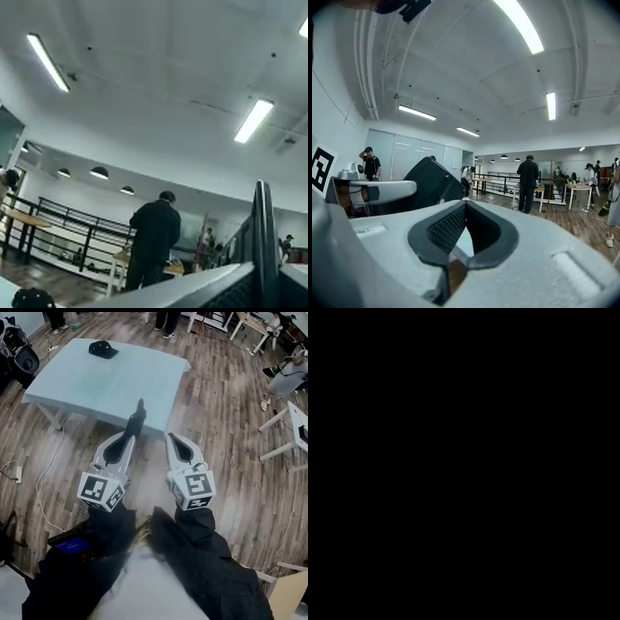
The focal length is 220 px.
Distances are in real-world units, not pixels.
Judging from the image, how far is the spot at (185, 25) from the spot at (97, 291)?
around 4.11 m
Judging from the image, how far is the spot at (231, 110) from the spot at (141, 159)?
around 2.01 m
Judging from the image, how far is the spot at (203, 3) from the spot at (268, 177)?
around 3.56 m
The spot at (141, 159) closer than 3 m to the lens? Write 1 for yes and 0 for no.
0
Does the spot at (268, 177) fall at a range of less than 2.2 m from the camera? Write 1 for yes and 0 for no.
0
Please compare the spot at (203, 3) and the spot at (185, 25) and say which is nearer to the camera.
the spot at (203, 3)
